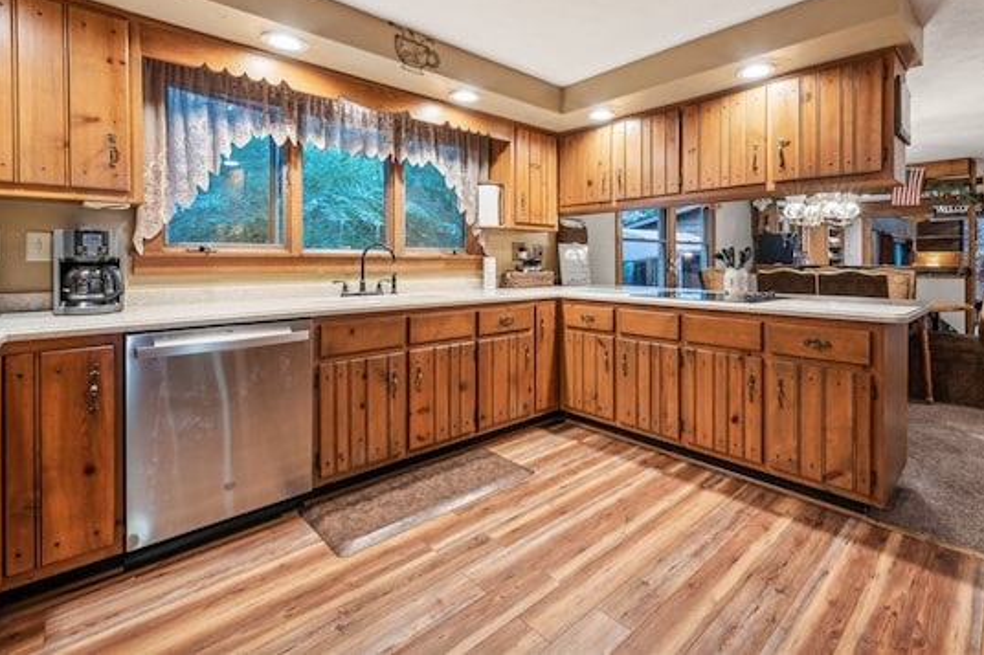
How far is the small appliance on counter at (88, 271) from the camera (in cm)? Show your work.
Opposite edges: (87, 228), (87, 313)
Physical span ≈ 35.3 cm
Apparent span = 313 − 228 = 85 px
Focal length ≈ 500 px
Distance = focal length × physical span ÷ apparent span = 500 × 35.3 ÷ 85 = 207.6 cm
